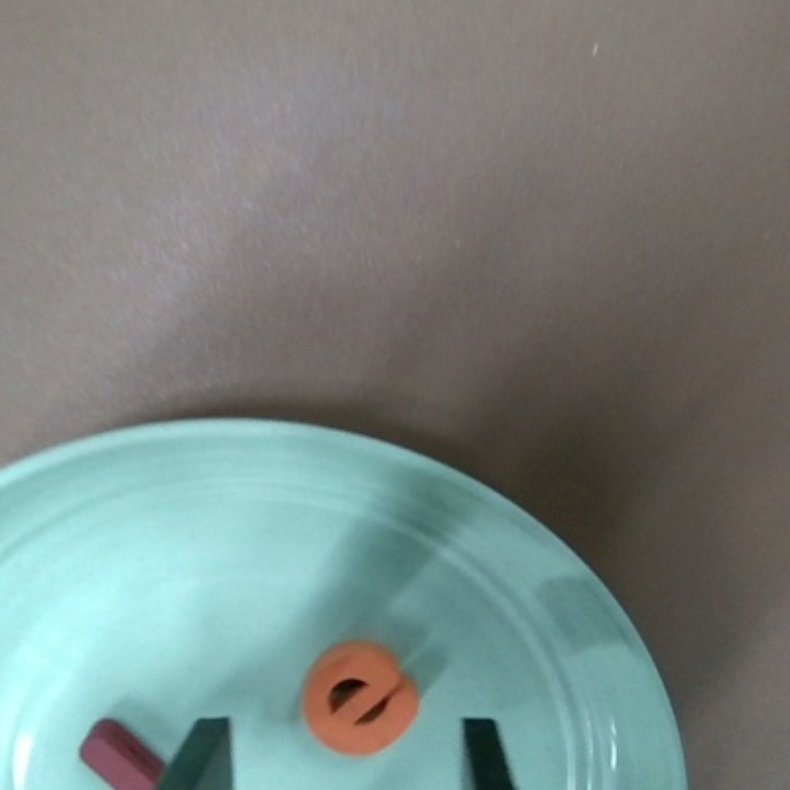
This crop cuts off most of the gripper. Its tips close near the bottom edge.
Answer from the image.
> The round pale green plate located at (156, 578) — left of the gripper or not? (yes/no)
yes
> What is the vertical displacement of the round pale green plate located at (156, 578) from the gripper axis in the gripper's frame (cm)? Round it.
4 centimeters up
